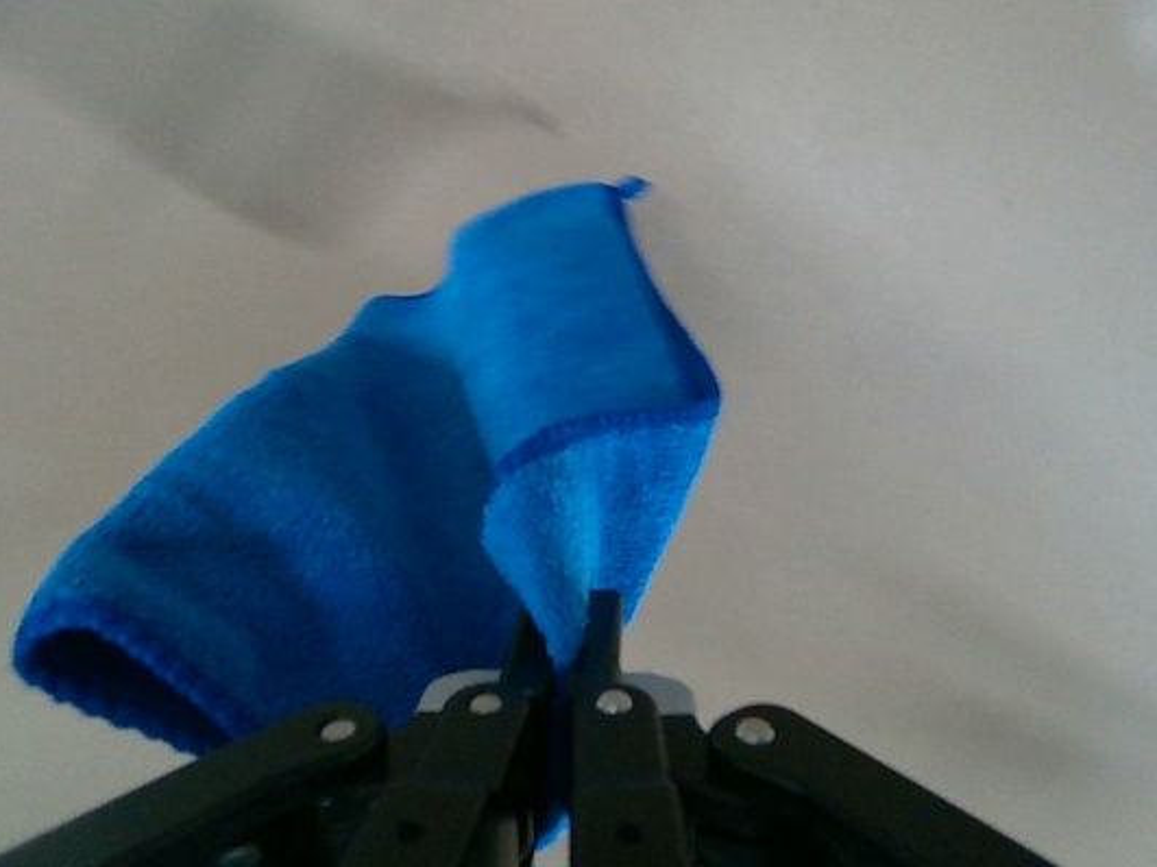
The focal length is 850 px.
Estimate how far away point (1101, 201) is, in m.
0.534
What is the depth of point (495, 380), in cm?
20.9
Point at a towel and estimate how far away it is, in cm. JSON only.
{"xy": [580, 410], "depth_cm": 18.8}
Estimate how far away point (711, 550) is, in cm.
59.7
